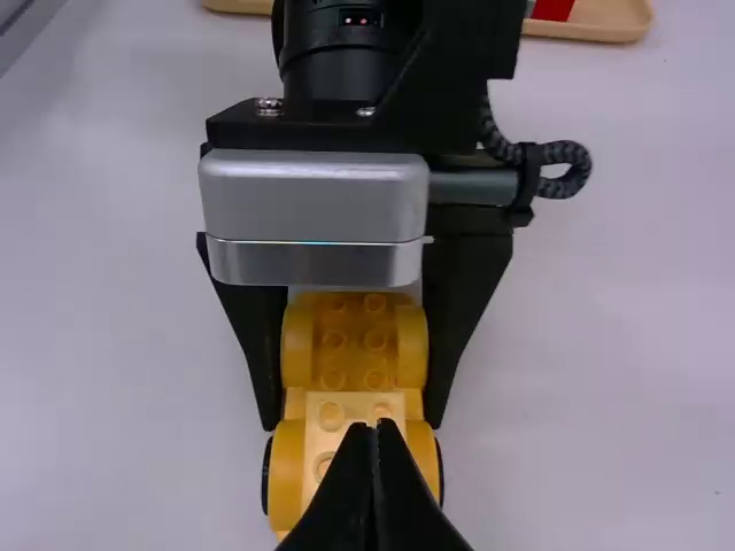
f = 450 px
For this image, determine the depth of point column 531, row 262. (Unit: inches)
Point column 531, row 262 sits about 9.2in away.

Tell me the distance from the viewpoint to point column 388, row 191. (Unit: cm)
Roughly 9.4cm.

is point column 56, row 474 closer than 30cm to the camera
Yep

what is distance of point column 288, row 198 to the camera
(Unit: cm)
9.7cm or so.

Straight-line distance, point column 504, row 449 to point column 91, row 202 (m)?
Around 0.241m, point to point.

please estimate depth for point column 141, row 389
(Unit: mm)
187mm, roughly.

